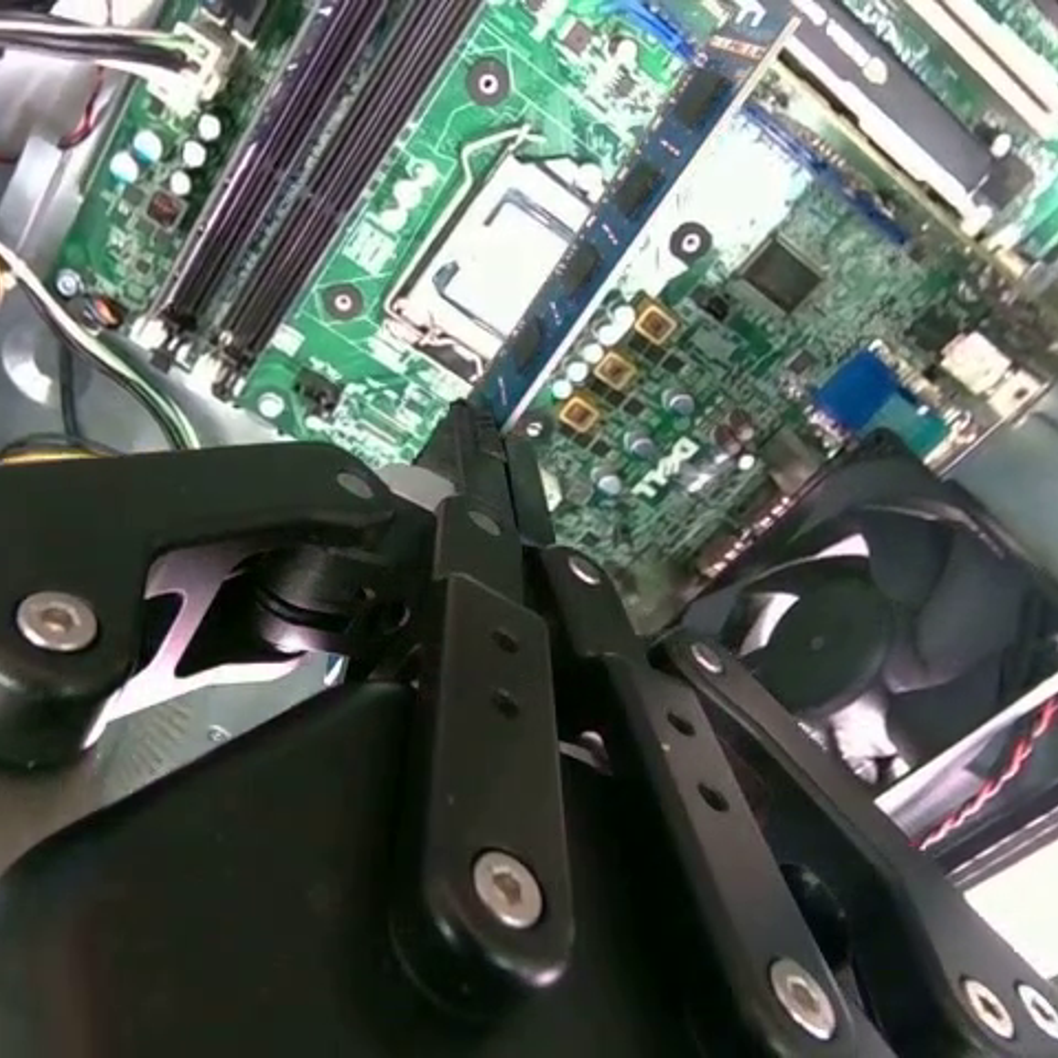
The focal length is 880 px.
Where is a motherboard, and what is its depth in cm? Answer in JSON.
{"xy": [715, 241], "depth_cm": 25.8}
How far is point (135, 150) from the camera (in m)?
0.244
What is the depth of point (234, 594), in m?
0.110
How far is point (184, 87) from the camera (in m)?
0.217
